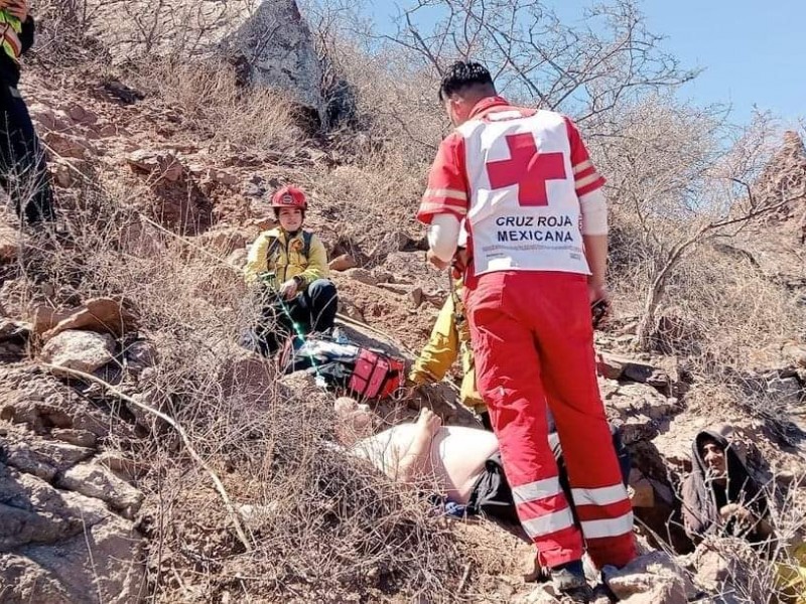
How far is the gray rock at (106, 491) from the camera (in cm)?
238.1
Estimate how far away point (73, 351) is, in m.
2.88
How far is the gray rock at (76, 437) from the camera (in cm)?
256.8
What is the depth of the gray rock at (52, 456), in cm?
240.8
